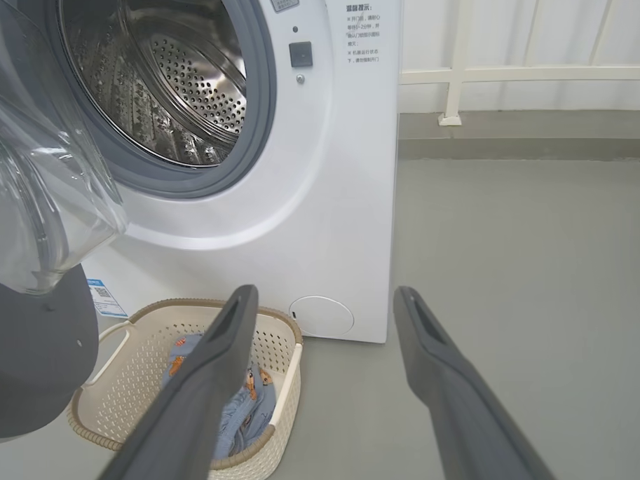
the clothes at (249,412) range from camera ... 443 mm
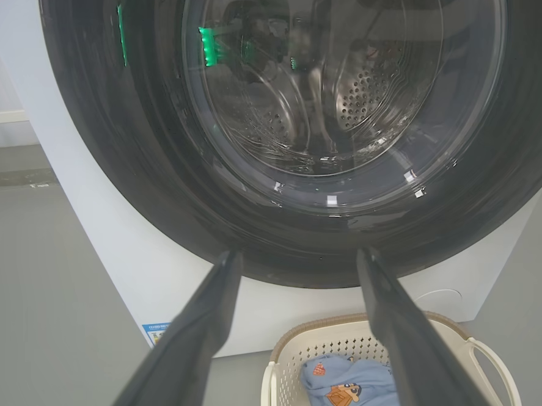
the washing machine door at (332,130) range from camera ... 348 mm
